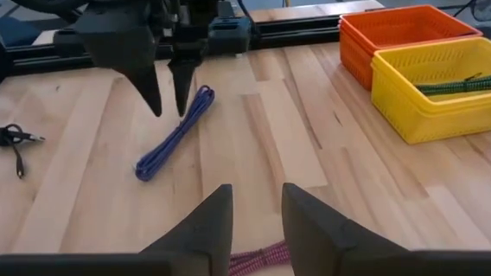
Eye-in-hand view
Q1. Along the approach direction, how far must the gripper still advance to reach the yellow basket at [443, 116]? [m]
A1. It's 0.189 m.

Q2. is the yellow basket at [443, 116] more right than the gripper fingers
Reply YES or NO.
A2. YES

